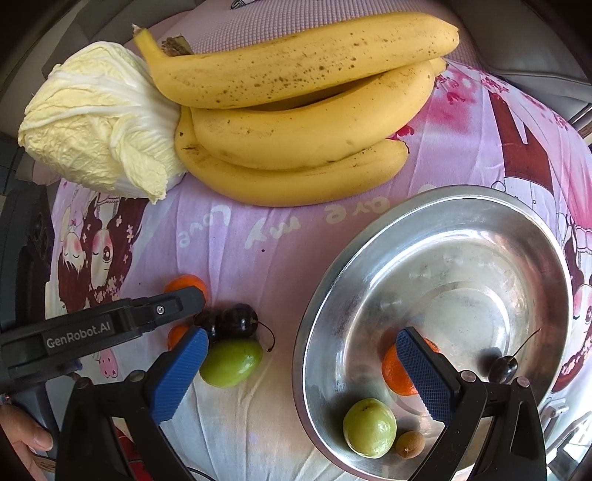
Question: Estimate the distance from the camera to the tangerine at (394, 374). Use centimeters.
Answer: 12.5

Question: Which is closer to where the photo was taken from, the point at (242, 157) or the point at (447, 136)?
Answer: point at (242, 157)

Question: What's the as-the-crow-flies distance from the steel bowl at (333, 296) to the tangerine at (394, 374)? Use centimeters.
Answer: 6.7

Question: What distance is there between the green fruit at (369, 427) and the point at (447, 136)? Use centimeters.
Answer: 24.8

